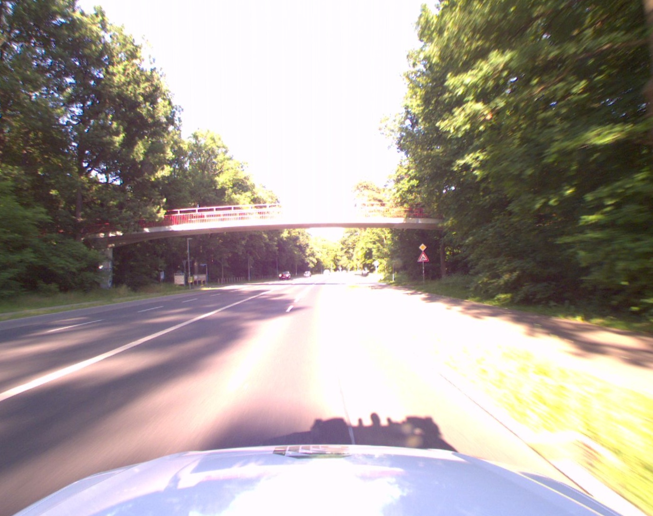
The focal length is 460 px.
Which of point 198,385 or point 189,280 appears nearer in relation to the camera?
point 198,385

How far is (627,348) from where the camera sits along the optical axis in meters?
8.53

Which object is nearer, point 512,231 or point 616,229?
point 616,229

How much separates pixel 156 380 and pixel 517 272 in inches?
559

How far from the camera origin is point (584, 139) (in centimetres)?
976

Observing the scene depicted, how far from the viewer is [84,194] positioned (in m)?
34.3

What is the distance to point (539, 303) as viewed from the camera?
17.4 meters

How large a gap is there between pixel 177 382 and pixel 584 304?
1300cm

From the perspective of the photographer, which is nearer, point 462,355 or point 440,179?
point 462,355

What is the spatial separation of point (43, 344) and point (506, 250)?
660 inches

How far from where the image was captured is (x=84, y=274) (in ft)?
98.6

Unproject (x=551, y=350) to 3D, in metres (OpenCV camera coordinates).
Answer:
(4.08, 1.67, 8.59)

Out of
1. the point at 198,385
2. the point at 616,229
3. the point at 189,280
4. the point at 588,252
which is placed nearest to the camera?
the point at 198,385

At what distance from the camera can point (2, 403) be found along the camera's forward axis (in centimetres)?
535

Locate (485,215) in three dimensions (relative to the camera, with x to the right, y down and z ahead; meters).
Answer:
(7.49, -1.96, 22.47)

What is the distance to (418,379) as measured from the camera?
6.69m

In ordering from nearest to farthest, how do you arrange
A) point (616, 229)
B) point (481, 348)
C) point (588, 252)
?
point (481, 348) < point (616, 229) < point (588, 252)

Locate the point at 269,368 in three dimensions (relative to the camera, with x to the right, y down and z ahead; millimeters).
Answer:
(-931, 1748, 7339)

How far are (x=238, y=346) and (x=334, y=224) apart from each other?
30934mm

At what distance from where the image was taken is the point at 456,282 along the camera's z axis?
31.7m

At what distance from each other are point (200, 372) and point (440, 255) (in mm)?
41216

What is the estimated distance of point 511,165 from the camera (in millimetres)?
12279

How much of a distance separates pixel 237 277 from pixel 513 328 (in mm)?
65879
